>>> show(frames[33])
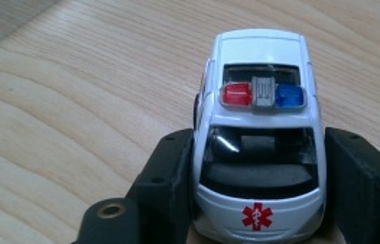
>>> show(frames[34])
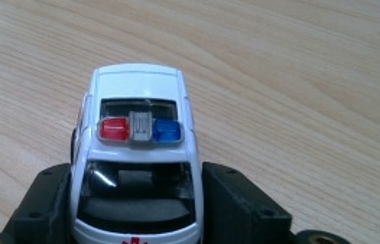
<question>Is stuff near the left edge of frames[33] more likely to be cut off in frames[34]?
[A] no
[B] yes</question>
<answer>B</answer>
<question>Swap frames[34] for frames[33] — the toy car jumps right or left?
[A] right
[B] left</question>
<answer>A</answer>
